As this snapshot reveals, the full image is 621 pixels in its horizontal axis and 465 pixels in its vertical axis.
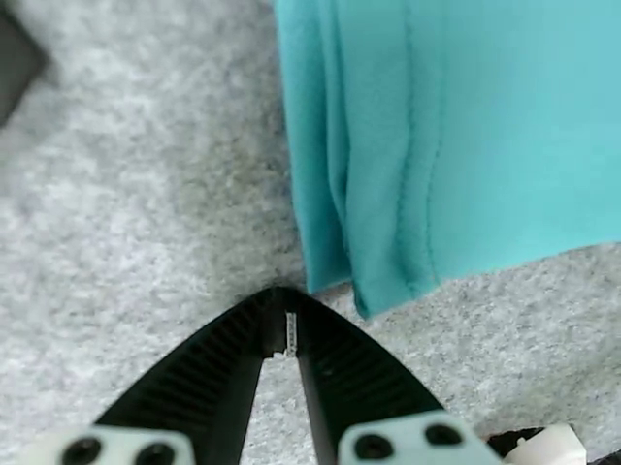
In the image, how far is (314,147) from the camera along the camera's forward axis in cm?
9.5

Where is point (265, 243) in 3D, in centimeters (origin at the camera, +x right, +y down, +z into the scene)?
(-0.9, 0.4, 11.1)

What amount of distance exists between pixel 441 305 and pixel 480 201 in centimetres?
4.0

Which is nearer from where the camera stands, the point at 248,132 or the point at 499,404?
the point at 248,132

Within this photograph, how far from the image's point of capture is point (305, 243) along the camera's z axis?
0.361ft

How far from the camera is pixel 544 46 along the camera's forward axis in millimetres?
93

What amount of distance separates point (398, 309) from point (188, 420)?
7.5cm

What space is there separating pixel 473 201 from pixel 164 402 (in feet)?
0.281

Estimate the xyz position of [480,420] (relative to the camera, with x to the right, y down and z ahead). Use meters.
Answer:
(0.076, 0.082, 0.187)

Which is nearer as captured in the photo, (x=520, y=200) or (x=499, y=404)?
(x=520, y=200)

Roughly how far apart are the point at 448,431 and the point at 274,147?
64mm

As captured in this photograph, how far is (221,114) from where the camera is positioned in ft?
0.287

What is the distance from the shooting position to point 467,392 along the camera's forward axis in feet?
0.562

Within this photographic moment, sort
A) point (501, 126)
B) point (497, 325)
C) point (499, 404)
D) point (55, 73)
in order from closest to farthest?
point (55, 73)
point (501, 126)
point (497, 325)
point (499, 404)

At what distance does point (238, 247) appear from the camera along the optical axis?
0.109 m

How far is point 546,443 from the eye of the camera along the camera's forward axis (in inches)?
7.98

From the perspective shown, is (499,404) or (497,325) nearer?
(497,325)

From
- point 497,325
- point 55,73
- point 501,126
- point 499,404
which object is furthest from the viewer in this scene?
point 499,404

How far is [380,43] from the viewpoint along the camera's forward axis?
0.282ft

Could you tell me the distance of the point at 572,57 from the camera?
9.6cm

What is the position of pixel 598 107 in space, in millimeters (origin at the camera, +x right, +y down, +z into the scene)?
(71, -28, 105)

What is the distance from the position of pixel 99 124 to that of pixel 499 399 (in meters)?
0.176

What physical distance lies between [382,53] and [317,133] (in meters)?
0.020
